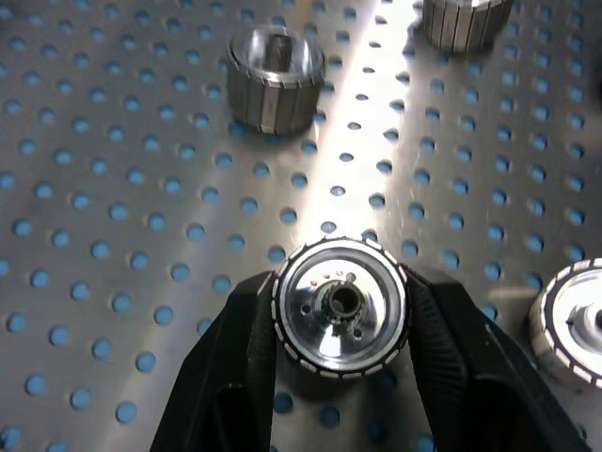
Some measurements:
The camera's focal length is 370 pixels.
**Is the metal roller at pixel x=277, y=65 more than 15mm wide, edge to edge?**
Yep

